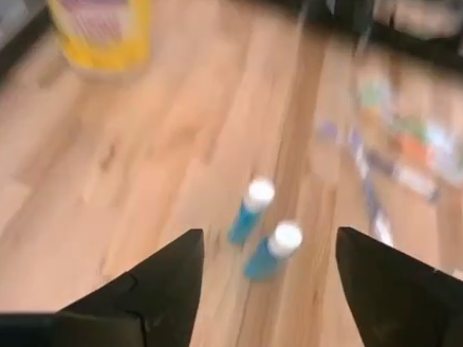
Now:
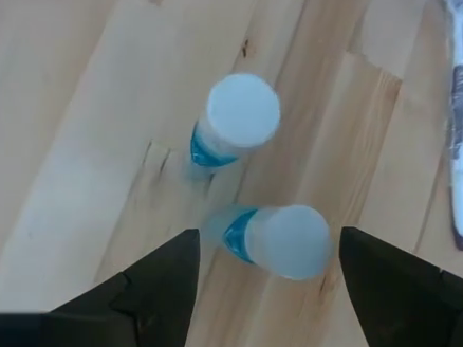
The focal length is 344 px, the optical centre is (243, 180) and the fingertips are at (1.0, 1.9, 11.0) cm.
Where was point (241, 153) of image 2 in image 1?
[264, 208]
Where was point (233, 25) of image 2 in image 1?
[245, 166]
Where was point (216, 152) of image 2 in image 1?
[249, 210]
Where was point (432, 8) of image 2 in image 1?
[344, 153]
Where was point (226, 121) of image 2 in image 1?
[255, 194]
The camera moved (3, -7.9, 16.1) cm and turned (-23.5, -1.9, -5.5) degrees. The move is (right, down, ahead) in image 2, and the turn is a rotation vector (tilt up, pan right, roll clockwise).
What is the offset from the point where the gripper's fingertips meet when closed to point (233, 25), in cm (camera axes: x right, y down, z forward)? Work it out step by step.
Match in image 1: (245, 166)
Lens distortion: small
Without the rotation = (245, 166) rotated by (23.5, 1.9, 5.5) degrees = (266, 15)
Shift in x = 266 - 233 = 33 px
Pixels from centre = 266 - 243 = 23 px
Depth = (focal length * move right - pixels from centre * move ahead) / shift = (344 * 3 - 23 * 16.1) / 33 = (1032 - 370.3) / 33 = 661.7 / 33 = 20.1 cm
Right of the camera = (x - centre x) * depth / focal length = (233 - 243) * 20.1 / 344 = -0.6 cm
Down from the camera = (y - centre y) * depth / focal length = (25 - 180) * 20.1 / 344 = -9.1 cm
From the fingertips = (right, down, depth) - fingertips = (-0.6, -9.1, 20.1) - (1.0, 1.9, 11.0) = (-1.6, -11.0, 9.1) cm
If I closed now, would that point be between the fingertips? no
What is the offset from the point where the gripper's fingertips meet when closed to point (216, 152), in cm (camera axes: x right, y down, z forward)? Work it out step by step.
Match in image 1: (249, 210)
Lens distortion: small
Without the rotation = (249, 210) rotated by (23.5, 1.9, 5.5) degrees = (265, 66)
Shift in y = 66 - 152 = -86 px
Pixels from centre = 66 - 180 = -114 px
Depth = (focal length * move down - pixels from centre * move ahead) / shift = (344 * (-7.9) - (-114) * 16.1) / (-86) = (-2717.6 - (-1835.4)) / (-86) = -882.2 / (-86) = 10.3 cm
Right of the camera = (x - centre x) * depth / focal length = (216 - 243) * 10.3 / 344 = -0.8 cm
Down from the camera = (y - centre y) * depth / focal length = (152 - 180) * 10.3 / 344 = -0.8 cm
From the fingertips = (right, down, depth) - fingertips = (-0.8, -0.8, 10.3) - (1.0, 1.9, 11.0) = (-1.8, -2.7, -0.7) cm
If I closed now, would that point be between the fingertips? no
